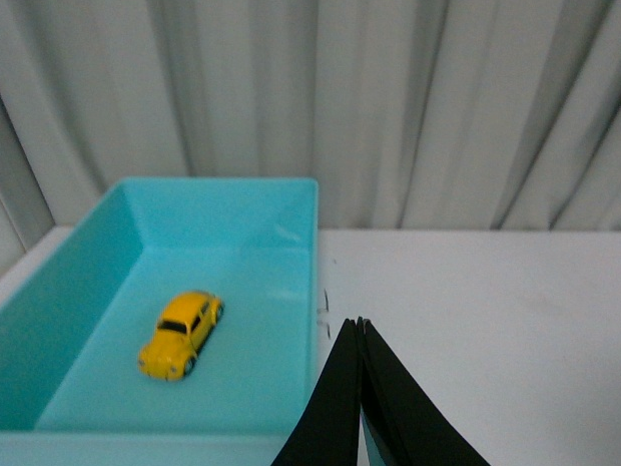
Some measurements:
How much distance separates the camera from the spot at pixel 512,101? about 18.0 inches
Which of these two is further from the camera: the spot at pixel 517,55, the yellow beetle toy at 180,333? the spot at pixel 517,55
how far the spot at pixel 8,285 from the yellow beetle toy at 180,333 about 10.9 inches
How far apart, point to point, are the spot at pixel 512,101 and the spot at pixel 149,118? about 16.8 inches
